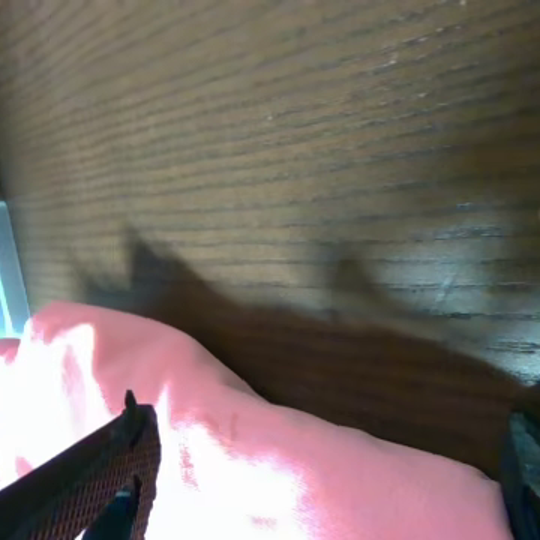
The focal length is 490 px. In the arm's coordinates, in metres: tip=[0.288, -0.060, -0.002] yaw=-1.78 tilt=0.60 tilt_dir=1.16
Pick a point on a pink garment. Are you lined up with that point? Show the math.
Pink garment: pixel (270, 473)
Where the gripper would land if it went straight down: (333, 446)
Error right in the image ≈ -0.009 m
Error up in the image ≈ -0.005 m
Image right, in the arm's axes = (cos(yaw), sin(yaw)) = (cos(-1.78), sin(-1.78)) = (-0.208, -0.978)
Image up, in the arm's axes = (-sin(yaw), cos(yaw)) = (0.978, -0.208)
Move = error right × image right + error up × image up = -0.009 × (-0.208, -0.978) + (-0.005) × (0.978, -0.208) = (-0.003, 0.010) m
Target = tip + move = (0.288, -0.060) + (-0.003, 0.010) = (0.285, -0.050) m
Distance to move = √((-0.003)² + 0.010²) = 0.010 m
Lined up (within 0.02 m)? 0.010 < 0.02, so yes
